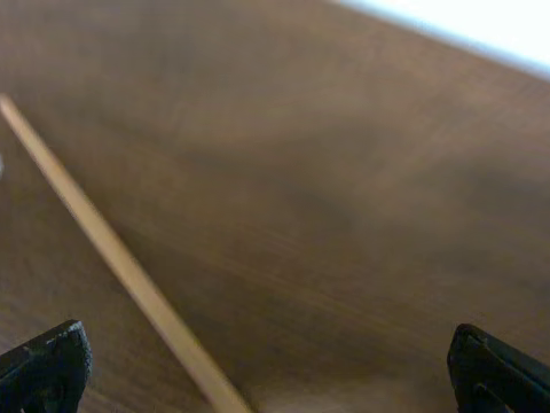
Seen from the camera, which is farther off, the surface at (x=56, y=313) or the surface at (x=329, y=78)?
The surface at (x=329, y=78).

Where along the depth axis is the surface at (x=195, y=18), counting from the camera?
About 18.4 centimeters.

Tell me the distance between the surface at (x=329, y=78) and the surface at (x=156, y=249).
About 11.2 centimeters.

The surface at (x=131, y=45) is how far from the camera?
About 17.4 centimeters.

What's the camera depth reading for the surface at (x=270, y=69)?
About 17.7 centimeters.

